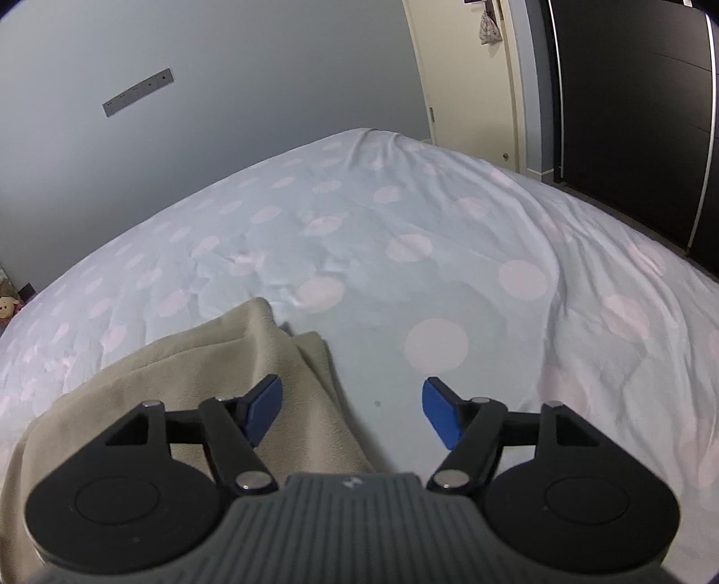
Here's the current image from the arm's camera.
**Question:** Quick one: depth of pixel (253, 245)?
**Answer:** About 57.6 centimeters from the camera.

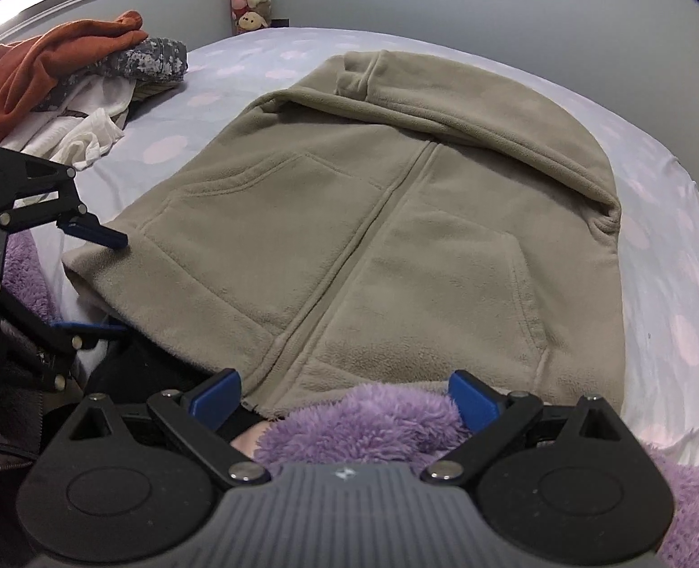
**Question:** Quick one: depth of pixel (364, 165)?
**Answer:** About 33.4 centimeters from the camera.

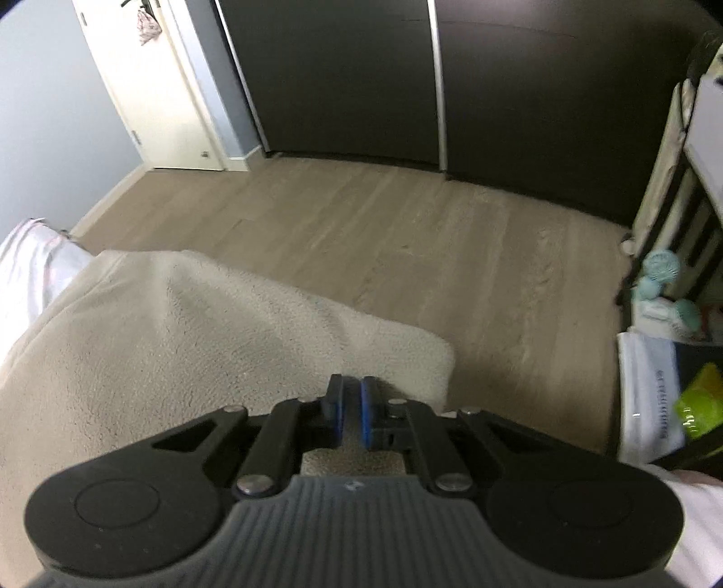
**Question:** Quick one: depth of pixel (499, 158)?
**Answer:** About 87.1 centimeters from the camera.

